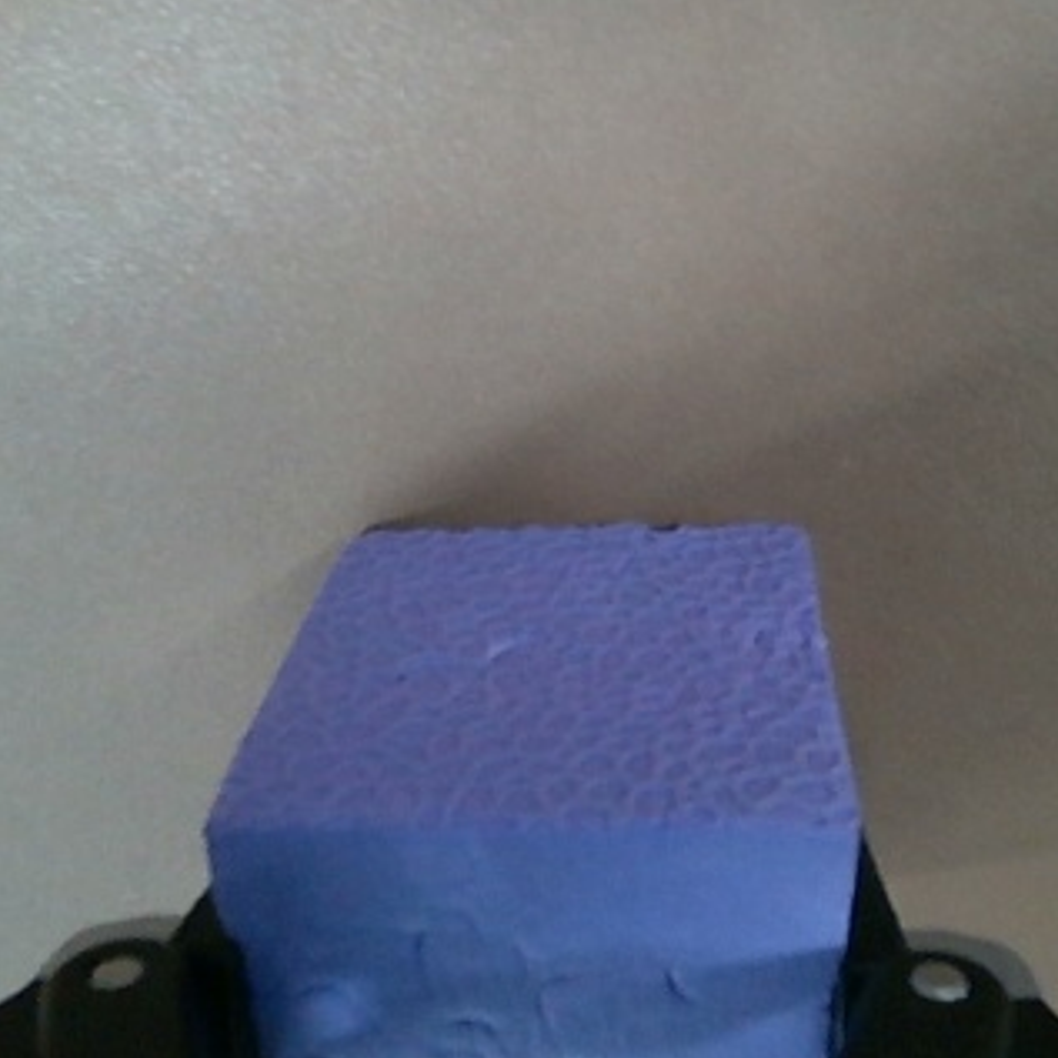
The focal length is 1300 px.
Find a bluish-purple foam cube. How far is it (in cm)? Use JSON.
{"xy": [535, 832], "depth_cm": 11.4}
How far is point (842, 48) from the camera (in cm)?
14.6
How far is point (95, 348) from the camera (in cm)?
16.0
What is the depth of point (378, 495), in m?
0.166
